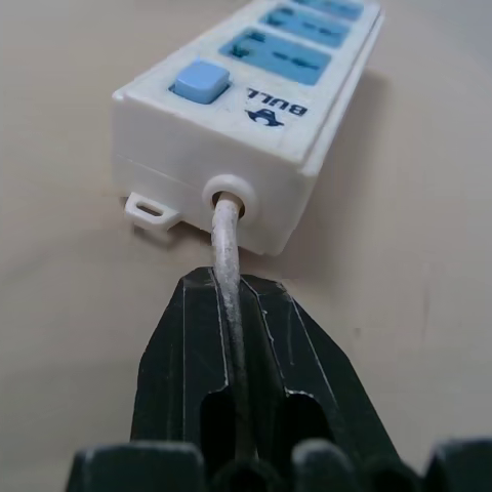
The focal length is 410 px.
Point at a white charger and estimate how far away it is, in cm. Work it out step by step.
Position in the image: (237, 115)
Edge pixels: (150, 69), (329, 145)
Size in the image = √((329 − 150)² + (145 − 69)²) = 194 px
Actual size ≈ 5.4 cm
Distance = focal length × actual size / size in the image = 410 × 5.4 / 194 = 11.4 cm
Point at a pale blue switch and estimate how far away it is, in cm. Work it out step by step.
Position in the image: (203, 81)
Edge pixels: (180, 72), (222, 90)
Size in the image = √((222 − 180)² + (90 − 72)²) = 46 px
Actual size ≈ 1.2 cm
Distance = focal length × actual size / size in the image = 410 × 1.2 / 46 = 10.7 cm
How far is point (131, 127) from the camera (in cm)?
10.7
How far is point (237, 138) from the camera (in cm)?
9.9
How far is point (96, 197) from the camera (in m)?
0.135
